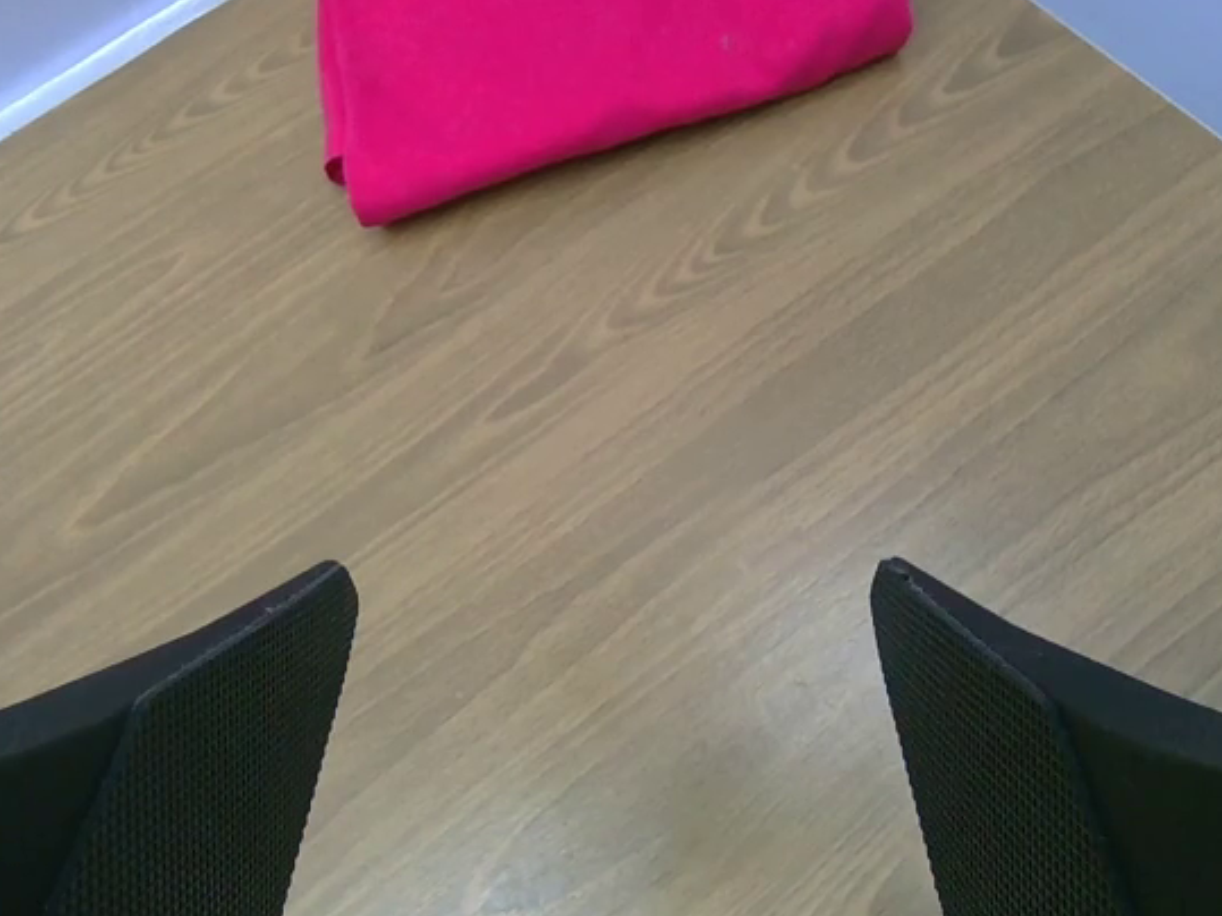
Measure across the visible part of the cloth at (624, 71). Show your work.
Real size ≈ 23.0 cm
Opposite edges: (320, 71), (844, 71)
Size in pixels = 844 - 320 = 524 px
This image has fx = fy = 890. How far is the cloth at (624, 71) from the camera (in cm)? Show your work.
Distance from the camera = focal length · real size / size in pixels = 890 · 23.0 / 524 = 39.1 cm
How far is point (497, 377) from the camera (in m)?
0.343
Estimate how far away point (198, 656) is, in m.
0.104
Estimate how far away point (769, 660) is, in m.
0.285
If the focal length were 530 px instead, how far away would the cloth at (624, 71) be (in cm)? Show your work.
Distance from the camera = focal length · real size / size in pixels = 530 · 23.0 / 524 = 23.3 cm
